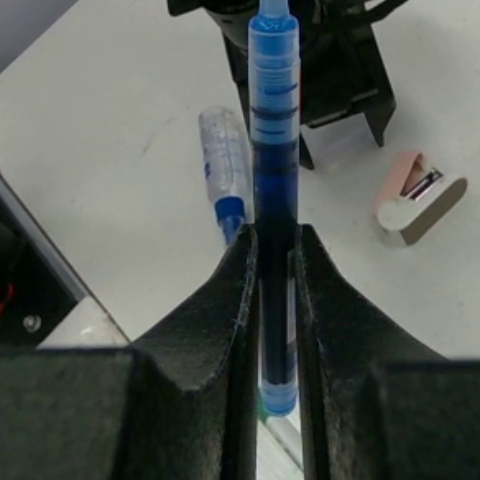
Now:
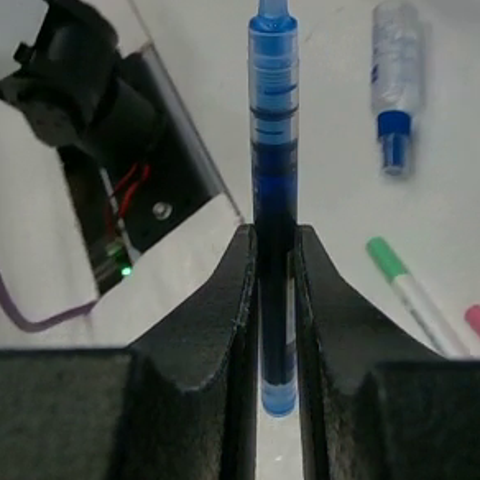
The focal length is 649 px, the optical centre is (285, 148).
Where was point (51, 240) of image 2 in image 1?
out of view
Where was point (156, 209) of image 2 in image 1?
[27, 323]
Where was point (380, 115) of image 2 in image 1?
[217, 202]
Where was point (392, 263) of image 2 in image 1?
hidden
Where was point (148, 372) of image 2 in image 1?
on the gripper
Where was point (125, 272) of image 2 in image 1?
hidden
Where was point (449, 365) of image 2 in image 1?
on the gripper
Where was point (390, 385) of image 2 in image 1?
on the gripper
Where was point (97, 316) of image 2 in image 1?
out of view
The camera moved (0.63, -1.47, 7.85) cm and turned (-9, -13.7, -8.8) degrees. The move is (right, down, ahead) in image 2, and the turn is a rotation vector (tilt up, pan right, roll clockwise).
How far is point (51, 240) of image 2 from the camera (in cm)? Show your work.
Match in image 1: out of view, so can't triangulate
Depth by eye: about 53.8 cm
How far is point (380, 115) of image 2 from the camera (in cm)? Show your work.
Match in image 1: (217, 202)
Lens distortion: small
With the camera's turn undone = (217, 202) rotated by (9, 13.7, 8.8) degrees = (373, 101)
Disparity in y = 101 - 115 = -14 px
Pixels from centre = 101 - 148 = -47 px
Depth = (focal length * move down - pixels from centre * move ahead) / disparity = (649 * (-1.47) - (-47) * 7.85) / (-14) = (-954.03 - (-368.95)) / (-14) = -585.08 / (-14) = 41.8 cm
